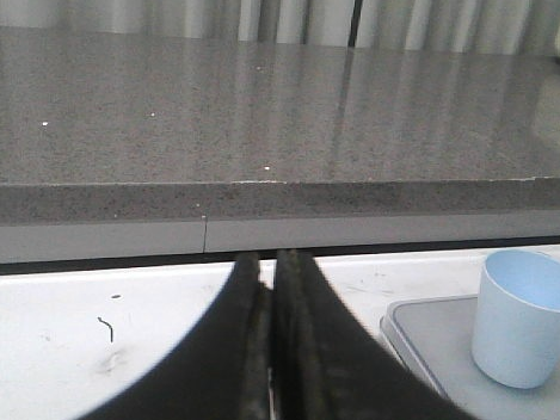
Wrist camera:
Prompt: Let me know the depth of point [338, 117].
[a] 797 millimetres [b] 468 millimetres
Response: [a] 797 millimetres

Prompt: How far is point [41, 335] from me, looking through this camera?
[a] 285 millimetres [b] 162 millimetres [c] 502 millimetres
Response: [c] 502 millimetres

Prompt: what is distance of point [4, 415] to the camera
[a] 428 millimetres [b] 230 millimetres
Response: [a] 428 millimetres

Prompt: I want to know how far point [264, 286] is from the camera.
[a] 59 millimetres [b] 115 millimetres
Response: [b] 115 millimetres

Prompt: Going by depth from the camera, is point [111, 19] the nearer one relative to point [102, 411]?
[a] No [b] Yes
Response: [a] No

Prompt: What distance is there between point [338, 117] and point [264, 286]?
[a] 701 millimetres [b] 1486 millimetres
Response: [a] 701 millimetres

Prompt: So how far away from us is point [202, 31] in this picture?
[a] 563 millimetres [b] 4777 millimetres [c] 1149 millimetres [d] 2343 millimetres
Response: [c] 1149 millimetres

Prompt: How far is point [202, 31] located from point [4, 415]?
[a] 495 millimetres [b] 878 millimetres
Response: [b] 878 millimetres

